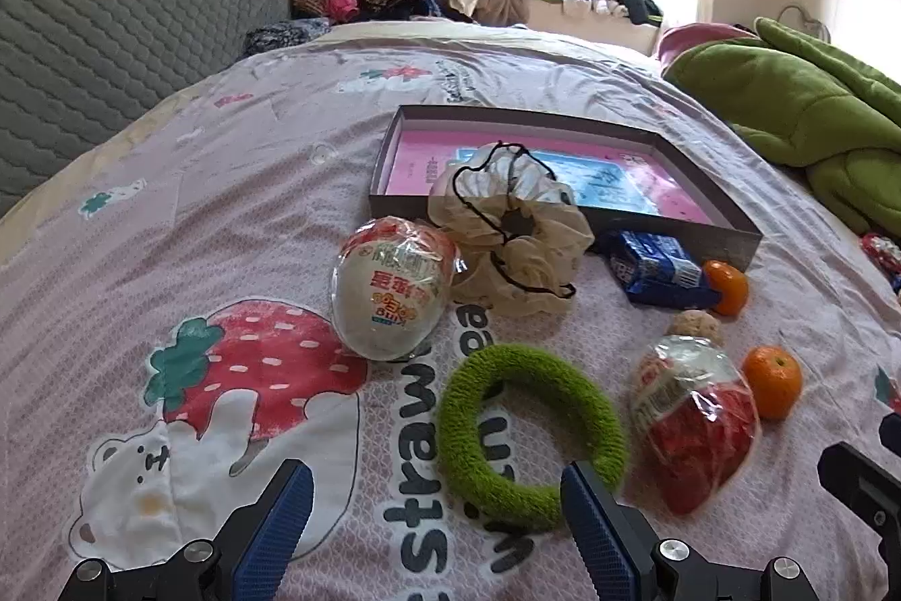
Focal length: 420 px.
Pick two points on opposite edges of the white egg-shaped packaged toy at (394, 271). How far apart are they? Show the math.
Real span ≈ 6.3 cm
Endpoints: (375, 361), (406, 220)
Span in the image = sqrt((406 - 375)^2 + (361 - 220)^2) = 144 px
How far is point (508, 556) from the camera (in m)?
0.131
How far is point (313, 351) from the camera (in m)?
0.190
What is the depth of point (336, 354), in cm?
19.0
